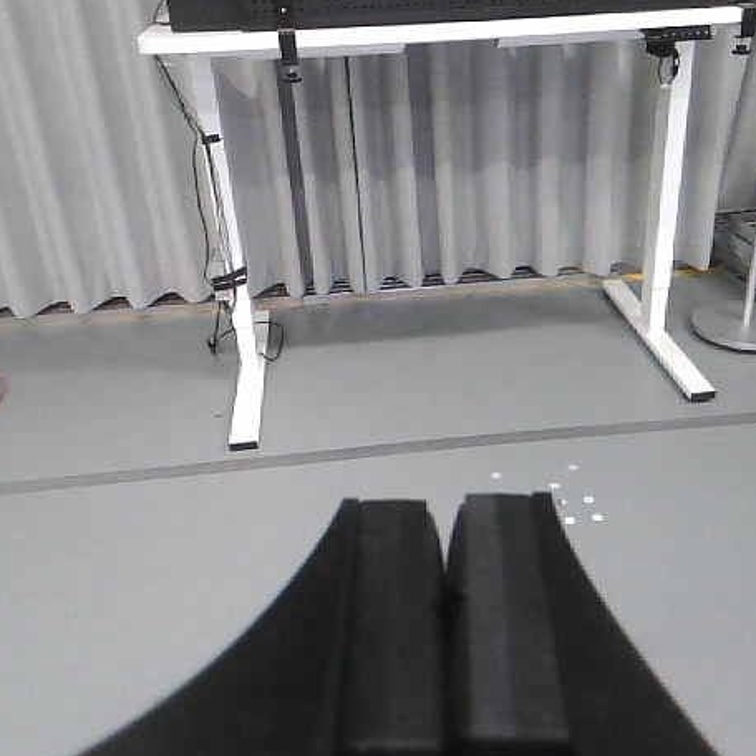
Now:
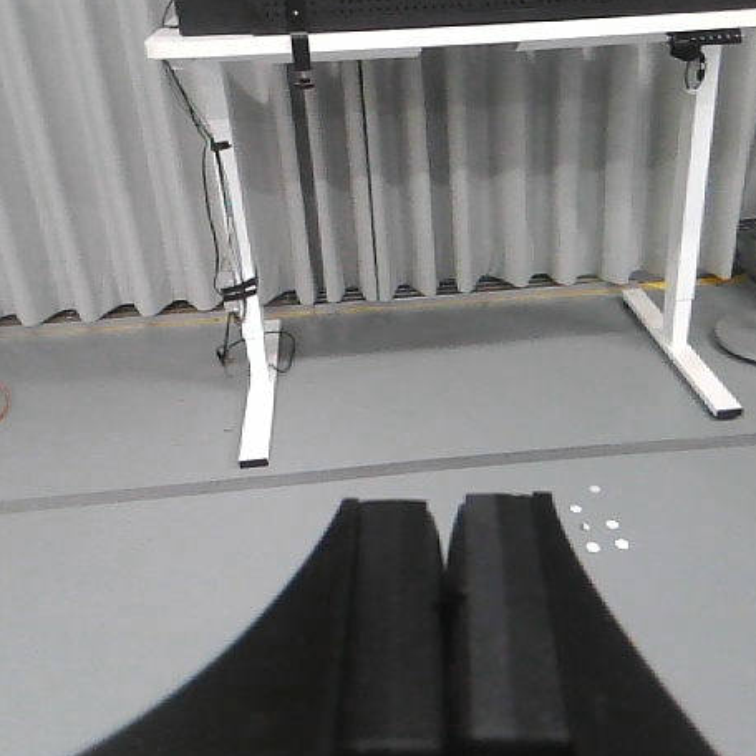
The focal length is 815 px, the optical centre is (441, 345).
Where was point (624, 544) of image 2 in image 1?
[599, 517]
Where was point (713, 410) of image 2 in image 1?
[688, 393]
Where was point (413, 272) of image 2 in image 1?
[399, 264]
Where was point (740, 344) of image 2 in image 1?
[715, 331]
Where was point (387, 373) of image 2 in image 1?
[374, 361]
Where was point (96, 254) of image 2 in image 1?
[89, 247]
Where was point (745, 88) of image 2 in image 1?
[720, 85]
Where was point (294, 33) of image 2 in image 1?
[281, 30]
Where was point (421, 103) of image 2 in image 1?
[407, 99]
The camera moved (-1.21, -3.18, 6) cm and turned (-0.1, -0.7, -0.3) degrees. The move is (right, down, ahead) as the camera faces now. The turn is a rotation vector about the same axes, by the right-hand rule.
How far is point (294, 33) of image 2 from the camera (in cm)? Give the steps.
Match in image 1: (281, 30)
Lens distortion: small
Without the rotation = (281, 30) rotated by (0.1, 0.7, 0.3) degrees = (293, 28)
Shift in y = 28 - 33 = -5 px, too small to triangulate
Depth: about 135.9 cm
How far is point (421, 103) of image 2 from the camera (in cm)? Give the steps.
Match in image 1: (407, 99)
Lens distortion: small
Without the rotation = (407, 99) rotated by (0.1, 0.7, 0.3) degrees = (418, 97)
Shift in y = 97 - 103 = -6 px, too small to triangulate
Depth: about 210.2 cm
